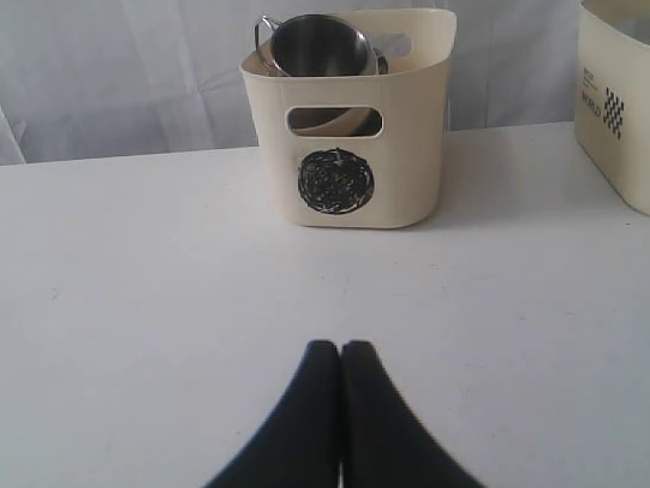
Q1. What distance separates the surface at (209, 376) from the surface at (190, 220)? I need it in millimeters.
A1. Somewhere around 228 millimeters.

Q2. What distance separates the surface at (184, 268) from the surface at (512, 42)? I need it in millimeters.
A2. Somewhere around 490 millimeters.

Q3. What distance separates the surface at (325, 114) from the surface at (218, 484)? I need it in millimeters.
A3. Somewhere around 426 millimeters.

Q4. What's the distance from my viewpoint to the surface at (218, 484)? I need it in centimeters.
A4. Its depth is about 7.1 centimeters.

